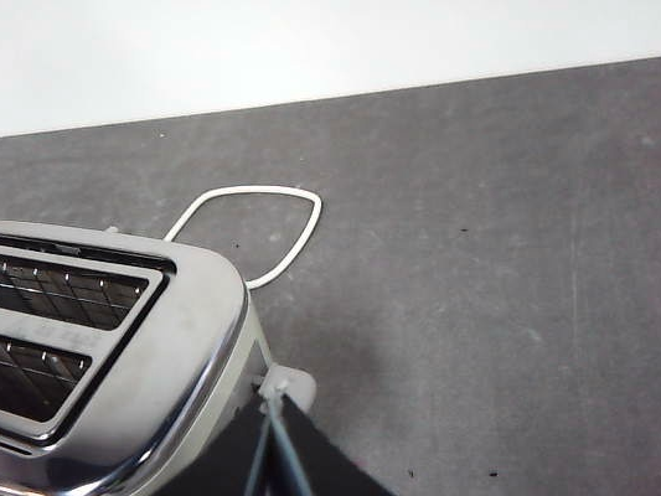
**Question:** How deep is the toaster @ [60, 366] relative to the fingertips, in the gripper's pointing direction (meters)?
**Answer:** 0.140 m

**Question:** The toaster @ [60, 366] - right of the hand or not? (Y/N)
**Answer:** N

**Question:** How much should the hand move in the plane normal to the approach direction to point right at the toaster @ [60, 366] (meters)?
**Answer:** 0.112 m left, 0.065 m down

